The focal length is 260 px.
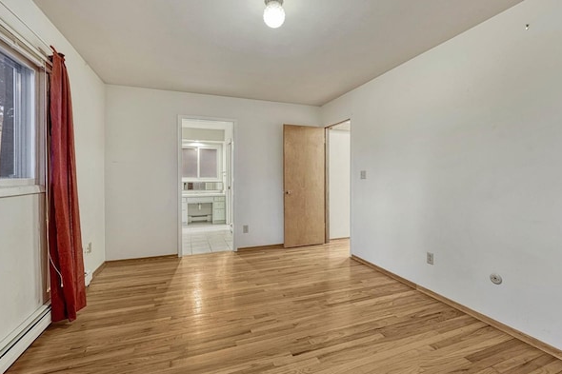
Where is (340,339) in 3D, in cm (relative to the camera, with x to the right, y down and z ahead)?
(43, 111, 186)

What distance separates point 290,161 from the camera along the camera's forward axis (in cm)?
428

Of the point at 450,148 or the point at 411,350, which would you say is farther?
the point at 450,148

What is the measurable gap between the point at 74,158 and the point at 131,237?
169 cm

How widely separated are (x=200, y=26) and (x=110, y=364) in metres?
2.55

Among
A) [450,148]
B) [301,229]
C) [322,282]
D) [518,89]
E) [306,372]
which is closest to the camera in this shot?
[306,372]

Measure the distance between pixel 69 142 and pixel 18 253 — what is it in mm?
932

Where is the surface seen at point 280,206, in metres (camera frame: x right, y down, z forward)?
(-0.01, 0.35, 4.41)

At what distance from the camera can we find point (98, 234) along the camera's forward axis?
3158 millimetres

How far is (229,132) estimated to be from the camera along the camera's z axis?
6.28m

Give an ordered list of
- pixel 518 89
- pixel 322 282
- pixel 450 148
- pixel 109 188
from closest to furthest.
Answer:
1. pixel 518 89
2. pixel 450 148
3. pixel 322 282
4. pixel 109 188

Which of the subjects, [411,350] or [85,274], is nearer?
[411,350]

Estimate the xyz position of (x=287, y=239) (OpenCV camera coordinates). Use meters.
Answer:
(0.10, 0.88, 4.30)

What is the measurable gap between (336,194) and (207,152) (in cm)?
411

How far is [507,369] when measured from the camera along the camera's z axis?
5.19 feet

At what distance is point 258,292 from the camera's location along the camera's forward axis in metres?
2.62

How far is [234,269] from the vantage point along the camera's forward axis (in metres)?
3.29

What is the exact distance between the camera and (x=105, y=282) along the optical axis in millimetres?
2857

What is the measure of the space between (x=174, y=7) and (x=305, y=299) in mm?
2701

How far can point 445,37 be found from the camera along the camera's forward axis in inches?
92.9

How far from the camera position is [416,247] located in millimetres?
2745

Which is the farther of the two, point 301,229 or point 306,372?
point 301,229

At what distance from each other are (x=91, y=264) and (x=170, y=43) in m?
2.58
